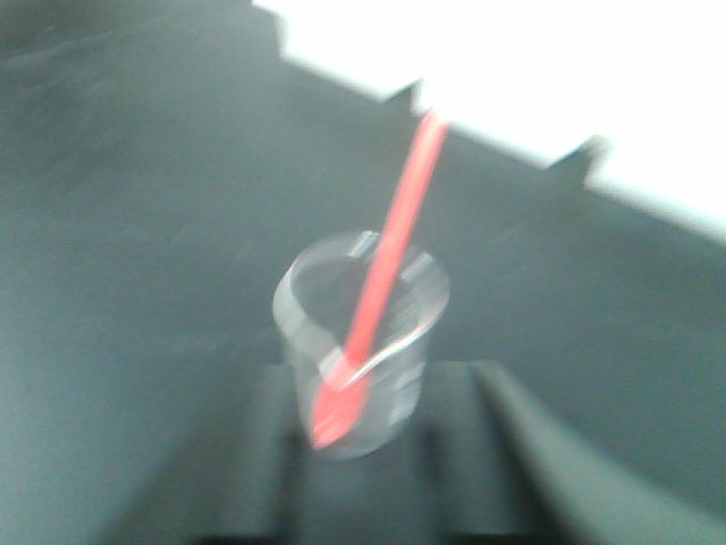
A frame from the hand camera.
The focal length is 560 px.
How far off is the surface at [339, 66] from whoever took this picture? 48.6 cm
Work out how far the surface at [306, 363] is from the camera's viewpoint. 26.4 cm
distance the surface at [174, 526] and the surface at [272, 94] 52.3 cm
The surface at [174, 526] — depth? 6.8 cm
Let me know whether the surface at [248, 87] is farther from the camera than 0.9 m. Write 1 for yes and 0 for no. 0
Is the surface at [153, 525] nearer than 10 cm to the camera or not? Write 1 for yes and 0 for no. 1
